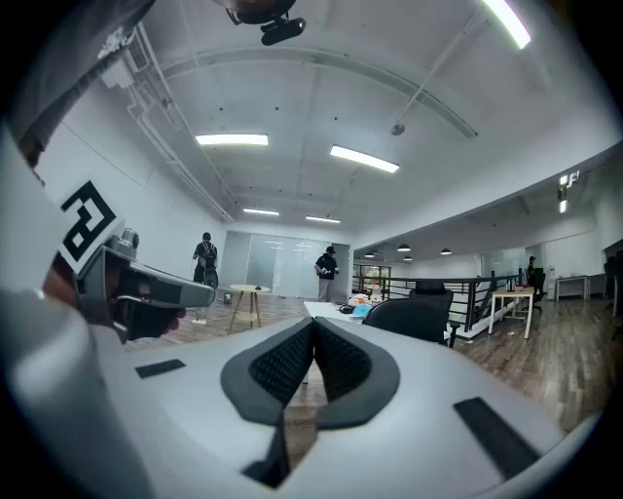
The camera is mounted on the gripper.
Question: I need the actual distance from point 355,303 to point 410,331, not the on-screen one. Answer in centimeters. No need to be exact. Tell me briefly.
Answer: I get 60 centimetres.

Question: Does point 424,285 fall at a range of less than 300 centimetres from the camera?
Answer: Yes.

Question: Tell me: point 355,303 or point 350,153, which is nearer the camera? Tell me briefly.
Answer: Point 355,303 is the nearer one.

